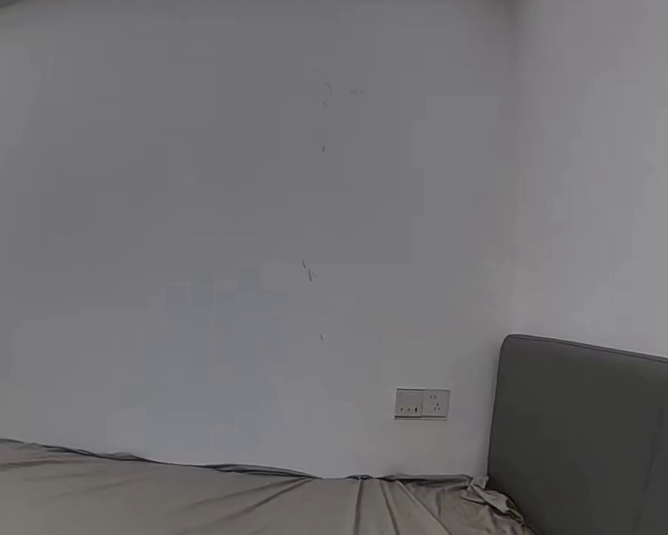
> Need to know if the surface at (x=85, y=61) is further from the camera than the surface at (x=519, y=353).
A) No
B) Yes
B)
> What depth does the camera see the surface at (x=178, y=268) at?
A) 0.58 meters
B) 2.76 meters
C) 1.27 meters
D) 6.01 meters
C)
> Estimate how far from the lens the surface at (x=200, y=52) is.
A) 0.73 meters
B) 1.33 meters
C) 0.22 meters
D) 0.40 meters
B)
> Taking 3 meters as the threshold, is the surface at (x=96, y=378) beyond it from the camera?
A) Yes
B) No
B)
> Tell me how far it is between the surface at (x=189, y=382) and the surface at (x=427, y=132).
A) 1.11 meters
B) 0.77 meters
A)
> What depth would a depth sensor at the camera report for the surface at (x=189, y=382)?
A) 1.83 meters
B) 1.24 meters
B)
> Find the depth of the surface at (x=427, y=132).
A) 1.35 meters
B) 2.22 meters
A)
